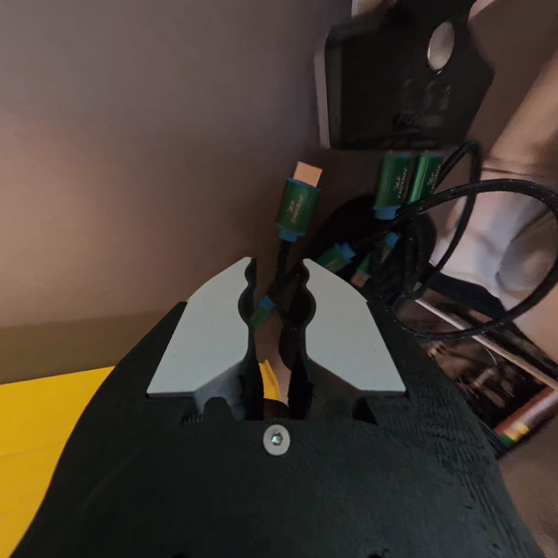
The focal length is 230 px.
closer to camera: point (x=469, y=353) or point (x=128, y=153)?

point (x=128, y=153)

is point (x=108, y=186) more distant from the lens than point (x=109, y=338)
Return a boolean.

false

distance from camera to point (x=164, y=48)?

3.9 in

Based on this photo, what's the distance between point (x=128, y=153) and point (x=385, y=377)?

5.6 in

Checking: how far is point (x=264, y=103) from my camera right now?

4.8 in

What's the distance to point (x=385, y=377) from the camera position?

2.6 in

